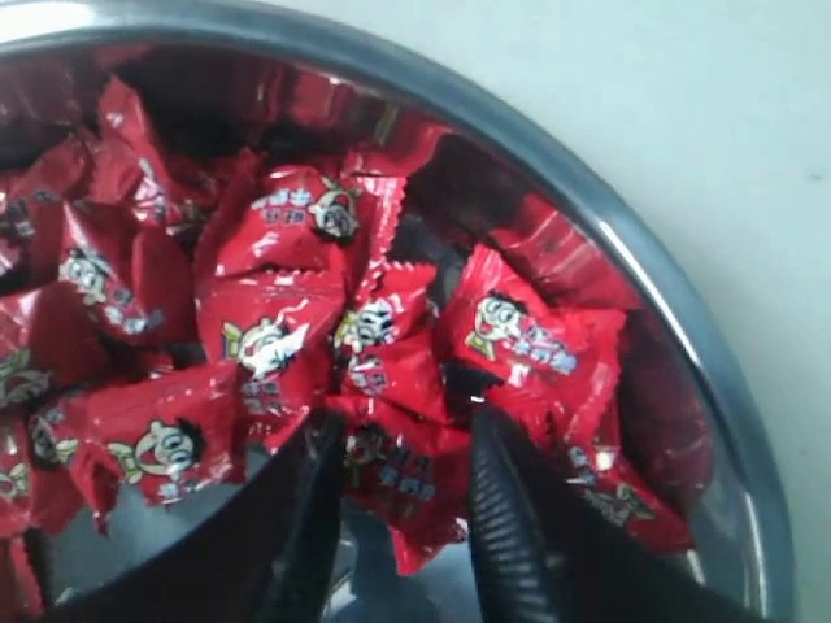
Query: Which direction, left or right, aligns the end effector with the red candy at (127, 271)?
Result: Left
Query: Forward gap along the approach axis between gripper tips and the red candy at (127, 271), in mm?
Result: 19 millimeters
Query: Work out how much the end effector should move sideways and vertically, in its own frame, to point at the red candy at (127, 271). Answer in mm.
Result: Left by 55 millimeters, then up by 30 millimeters
